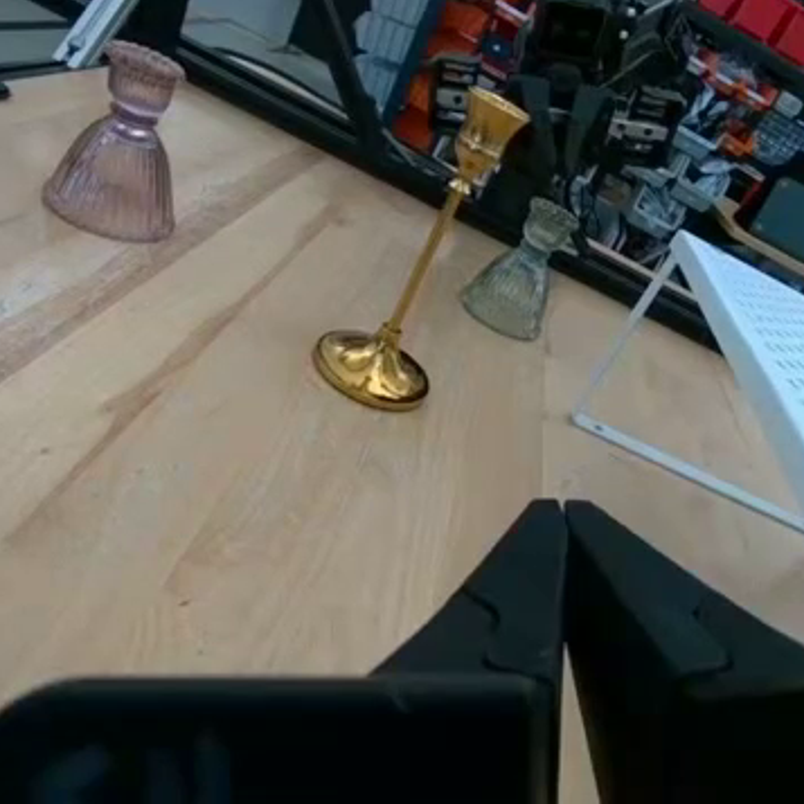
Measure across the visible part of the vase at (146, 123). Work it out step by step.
Actual span ≈ 10.1 cm
Edge pixels: (98, 233), (173, 64)
Span in the image = √((173 - 98)² + (233 - 64)²) = 185 px
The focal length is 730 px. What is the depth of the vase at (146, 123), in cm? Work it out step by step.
Distance = focal length · actual span / span in the image = 730 · 10.1 / 185 = 39.9 cm
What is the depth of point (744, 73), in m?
2.12
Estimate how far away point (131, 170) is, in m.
0.41
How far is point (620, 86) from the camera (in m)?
0.53
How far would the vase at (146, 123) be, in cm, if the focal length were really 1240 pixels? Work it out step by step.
Distance = focal length · actual span / span in the image = 1240 · 10.1 / 185 = 67.7 cm
